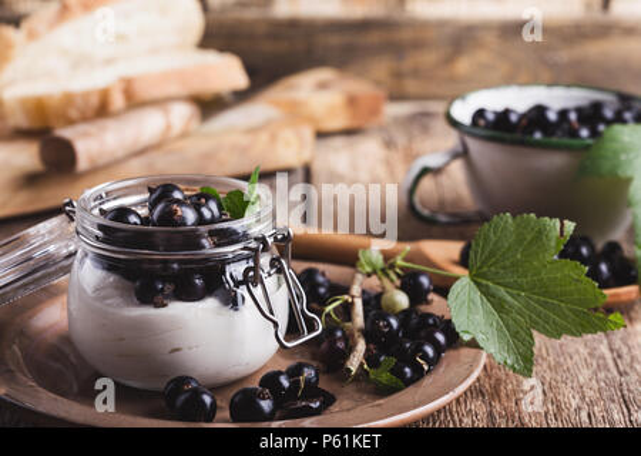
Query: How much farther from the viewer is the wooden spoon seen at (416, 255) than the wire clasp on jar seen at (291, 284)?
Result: Around 10.3 centimetres, I think.
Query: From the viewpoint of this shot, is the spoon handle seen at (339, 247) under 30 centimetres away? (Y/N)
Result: N
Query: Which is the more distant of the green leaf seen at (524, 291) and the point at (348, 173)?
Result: The point at (348, 173), it's more distant.
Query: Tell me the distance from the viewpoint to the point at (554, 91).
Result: Somewhere near 66.1 centimetres.
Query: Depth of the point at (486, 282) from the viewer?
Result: Roughly 47.0 centimetres from the viewpoint.
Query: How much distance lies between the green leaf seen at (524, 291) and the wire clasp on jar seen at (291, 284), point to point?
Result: They're about 9.2 centimetres apart.
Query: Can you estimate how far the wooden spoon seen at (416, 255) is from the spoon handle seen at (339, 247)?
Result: Looks like 3.7 centimetres.
